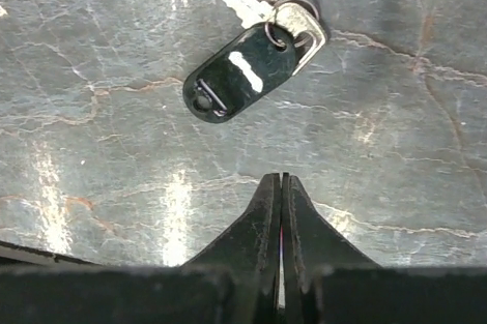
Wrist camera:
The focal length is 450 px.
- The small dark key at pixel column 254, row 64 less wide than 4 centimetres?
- yep
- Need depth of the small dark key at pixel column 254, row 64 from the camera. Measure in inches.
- approximately 6.1 inches
